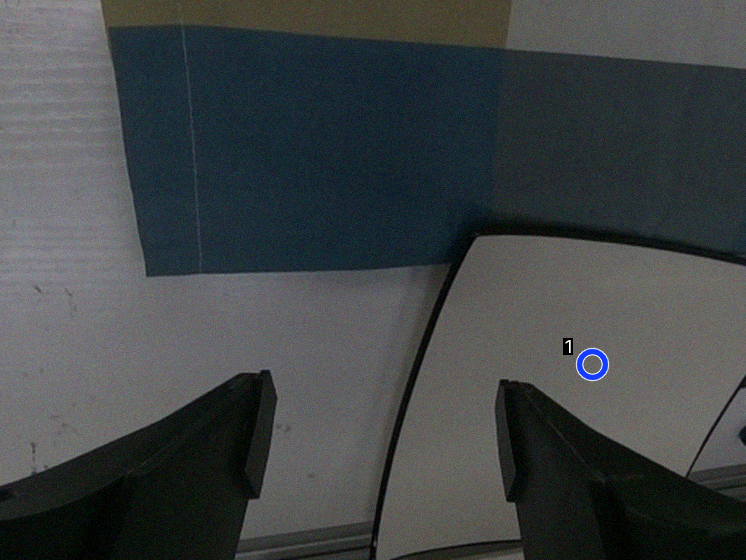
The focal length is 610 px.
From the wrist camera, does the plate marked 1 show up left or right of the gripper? right
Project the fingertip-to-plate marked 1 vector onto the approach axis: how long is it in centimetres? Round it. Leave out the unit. 12
